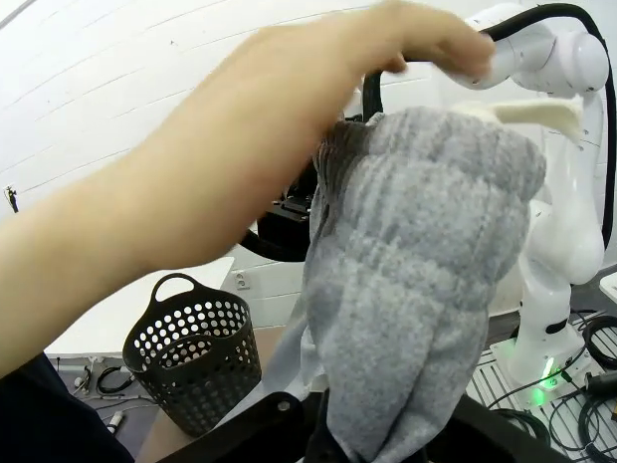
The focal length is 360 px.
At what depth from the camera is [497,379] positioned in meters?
0.724

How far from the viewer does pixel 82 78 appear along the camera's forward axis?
1476 mm

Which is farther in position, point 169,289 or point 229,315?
point 169,289

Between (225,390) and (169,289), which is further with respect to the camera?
(169,289)

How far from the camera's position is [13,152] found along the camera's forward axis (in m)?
1.589

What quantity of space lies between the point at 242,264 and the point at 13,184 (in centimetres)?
154.7

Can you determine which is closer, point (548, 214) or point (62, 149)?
point (548, 214)

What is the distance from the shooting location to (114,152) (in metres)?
1.614

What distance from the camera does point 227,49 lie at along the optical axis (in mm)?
1474

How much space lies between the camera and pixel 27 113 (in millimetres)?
1516

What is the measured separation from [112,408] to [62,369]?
2.543 ft

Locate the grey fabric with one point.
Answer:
(415,283)

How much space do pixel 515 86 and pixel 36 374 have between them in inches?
77.05

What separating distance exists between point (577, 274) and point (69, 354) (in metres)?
1.294

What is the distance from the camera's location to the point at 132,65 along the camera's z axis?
147.6 cm

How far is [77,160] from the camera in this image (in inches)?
63.80

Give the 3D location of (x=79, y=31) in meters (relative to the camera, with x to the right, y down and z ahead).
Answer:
(-1.185, -1.044, 1.383)

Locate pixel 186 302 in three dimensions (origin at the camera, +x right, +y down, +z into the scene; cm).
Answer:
(-24.2, 14.0, 67.6)
